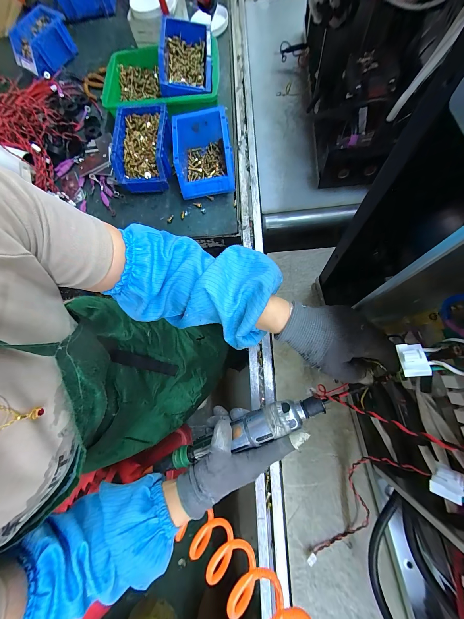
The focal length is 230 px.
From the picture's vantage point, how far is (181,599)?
88.1 cm

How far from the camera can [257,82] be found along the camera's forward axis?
0.677 m

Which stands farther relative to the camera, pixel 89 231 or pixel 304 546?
pixel 304 546

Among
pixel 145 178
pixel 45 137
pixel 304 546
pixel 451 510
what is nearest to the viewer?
pixel 451 510

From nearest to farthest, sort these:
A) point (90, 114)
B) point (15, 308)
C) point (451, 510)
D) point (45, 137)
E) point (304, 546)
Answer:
point (15, 308) → point (451, 510) → point (304, 546) → point (45, 137) → point (90, 114)

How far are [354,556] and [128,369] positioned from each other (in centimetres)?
46.4

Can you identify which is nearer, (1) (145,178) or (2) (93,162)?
(1) (145,178)

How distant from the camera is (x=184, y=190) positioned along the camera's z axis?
45.8 centimetres

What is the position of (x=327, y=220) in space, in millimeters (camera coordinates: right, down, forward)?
(207, -193, 498)

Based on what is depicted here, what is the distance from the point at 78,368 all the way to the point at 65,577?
21.3 centimetres

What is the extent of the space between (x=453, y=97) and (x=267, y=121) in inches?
22.15

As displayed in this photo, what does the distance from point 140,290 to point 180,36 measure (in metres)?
0.626

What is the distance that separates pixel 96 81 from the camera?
59.9cm

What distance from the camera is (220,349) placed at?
61.3cm

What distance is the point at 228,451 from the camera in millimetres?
269

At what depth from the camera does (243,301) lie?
270 mm

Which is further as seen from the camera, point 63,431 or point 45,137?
point 45,137

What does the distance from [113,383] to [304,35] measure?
0.977 metres

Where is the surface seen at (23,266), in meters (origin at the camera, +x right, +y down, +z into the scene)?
(-0.156, -0.032, 0.172)

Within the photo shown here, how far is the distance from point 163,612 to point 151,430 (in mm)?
885

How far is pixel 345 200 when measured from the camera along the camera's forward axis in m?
0.476

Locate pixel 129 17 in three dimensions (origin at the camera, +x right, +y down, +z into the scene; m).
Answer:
(-0.216, -0.614, 0.484)

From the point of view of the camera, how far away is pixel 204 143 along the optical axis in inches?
19.87
